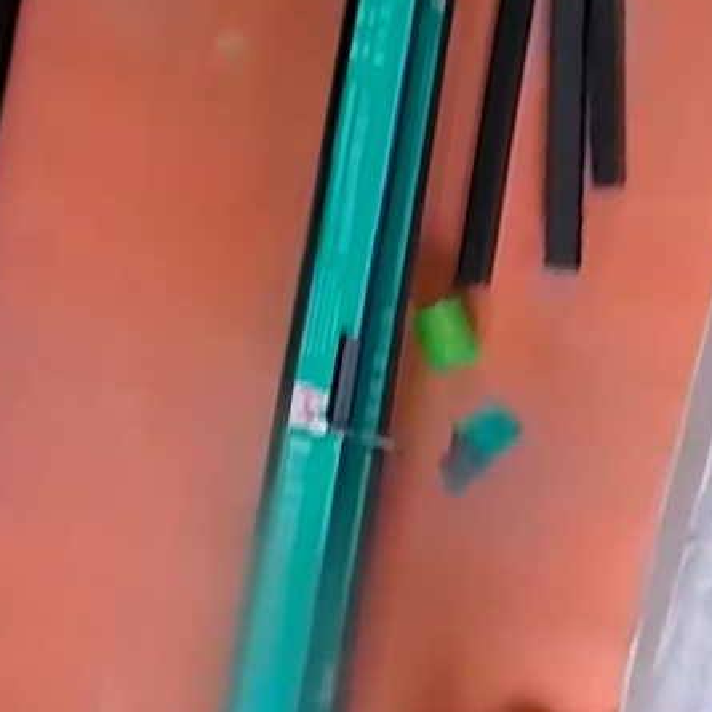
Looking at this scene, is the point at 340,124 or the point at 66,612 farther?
the point at 66,612

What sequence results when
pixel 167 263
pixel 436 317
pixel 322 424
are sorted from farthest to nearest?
pixel 167 263, pixel 436 317, pixel 322 424

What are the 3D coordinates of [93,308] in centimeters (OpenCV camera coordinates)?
(-24.4, -4.6, 115.2)

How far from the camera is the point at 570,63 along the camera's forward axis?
1068 millimetres

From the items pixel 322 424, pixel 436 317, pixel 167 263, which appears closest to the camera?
pixel 322 424

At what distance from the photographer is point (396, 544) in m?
1.08

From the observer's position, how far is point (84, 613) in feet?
3.89

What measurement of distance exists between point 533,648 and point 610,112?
1.538 feet

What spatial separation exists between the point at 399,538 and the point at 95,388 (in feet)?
1.05

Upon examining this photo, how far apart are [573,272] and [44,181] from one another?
49.5 centimetres

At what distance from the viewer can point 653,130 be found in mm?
1048

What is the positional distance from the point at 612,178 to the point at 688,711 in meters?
0.46

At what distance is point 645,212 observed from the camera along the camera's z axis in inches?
41.42

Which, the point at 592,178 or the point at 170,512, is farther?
the point at 170,512

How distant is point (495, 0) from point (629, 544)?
499mm

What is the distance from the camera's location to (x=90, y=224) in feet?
3.74

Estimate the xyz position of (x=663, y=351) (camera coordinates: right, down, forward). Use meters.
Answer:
(0.268, -0.004, 1.053)

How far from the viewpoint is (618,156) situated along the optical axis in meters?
1.05

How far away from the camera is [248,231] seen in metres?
1.13

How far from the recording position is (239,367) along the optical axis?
114.7cm

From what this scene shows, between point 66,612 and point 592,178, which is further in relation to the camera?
point 66,612

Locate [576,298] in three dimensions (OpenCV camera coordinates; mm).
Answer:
(195, -51, 1067)

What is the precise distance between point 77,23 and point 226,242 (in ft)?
0.82
